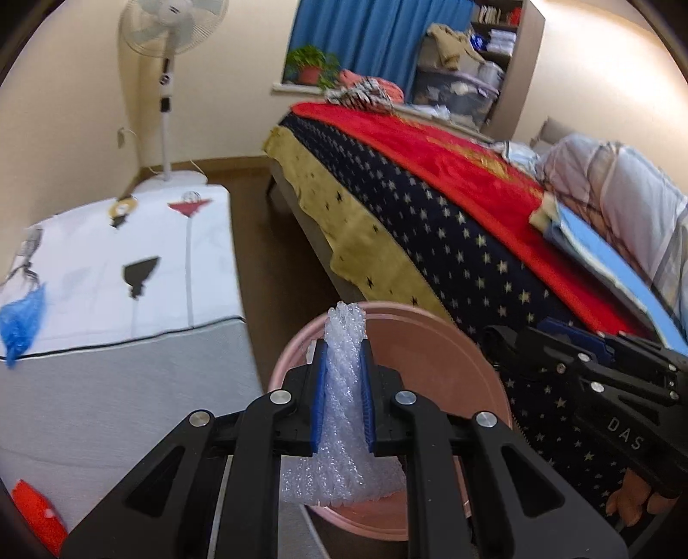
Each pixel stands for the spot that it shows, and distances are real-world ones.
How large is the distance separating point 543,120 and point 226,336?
9.510ft

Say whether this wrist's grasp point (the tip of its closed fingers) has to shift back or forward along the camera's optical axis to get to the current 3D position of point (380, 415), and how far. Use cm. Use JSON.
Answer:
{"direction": "back", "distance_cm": 5.8}

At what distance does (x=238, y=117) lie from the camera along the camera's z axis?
3.701 ft

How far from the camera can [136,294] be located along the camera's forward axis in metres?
0.227

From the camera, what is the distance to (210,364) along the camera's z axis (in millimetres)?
200

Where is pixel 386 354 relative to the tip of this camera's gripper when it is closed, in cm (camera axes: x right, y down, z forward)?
(5.4, 6.1, 20.0)

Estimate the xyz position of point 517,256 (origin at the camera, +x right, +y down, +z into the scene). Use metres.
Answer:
(0.179, -0.025, 0.232)

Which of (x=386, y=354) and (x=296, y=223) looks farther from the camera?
(x=296, y=223)

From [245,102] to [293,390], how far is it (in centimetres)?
148.4

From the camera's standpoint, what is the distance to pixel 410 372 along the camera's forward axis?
33.6 centimetres

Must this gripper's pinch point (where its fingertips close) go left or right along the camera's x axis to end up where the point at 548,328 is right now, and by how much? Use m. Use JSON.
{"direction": "right", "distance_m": 0.134}

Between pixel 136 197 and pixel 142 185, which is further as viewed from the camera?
pixel 142 185

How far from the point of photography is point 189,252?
29.0 centimetres

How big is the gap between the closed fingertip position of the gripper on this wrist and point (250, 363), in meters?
0.120

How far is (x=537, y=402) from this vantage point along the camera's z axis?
0.199 m

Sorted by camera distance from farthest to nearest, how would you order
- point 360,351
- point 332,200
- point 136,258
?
point 332,200 > point 136,258 > point 360,351

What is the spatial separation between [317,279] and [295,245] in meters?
0.188

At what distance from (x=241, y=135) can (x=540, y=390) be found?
1.554 m

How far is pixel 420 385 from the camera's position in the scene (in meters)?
0.332

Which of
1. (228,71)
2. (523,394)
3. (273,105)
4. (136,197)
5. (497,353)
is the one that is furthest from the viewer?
(273,105)

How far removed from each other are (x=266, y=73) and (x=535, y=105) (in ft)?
7.899

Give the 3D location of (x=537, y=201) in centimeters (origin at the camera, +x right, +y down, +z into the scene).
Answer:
(38.5, -15.8, 40.9)

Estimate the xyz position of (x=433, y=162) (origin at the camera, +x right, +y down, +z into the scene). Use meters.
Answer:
(0.142, -0.190, 0.379)

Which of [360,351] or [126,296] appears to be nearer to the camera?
[360,351]

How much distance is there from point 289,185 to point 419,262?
62.2 centimetres

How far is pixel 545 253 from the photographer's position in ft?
0.747

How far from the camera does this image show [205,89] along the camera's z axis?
92.4 cm
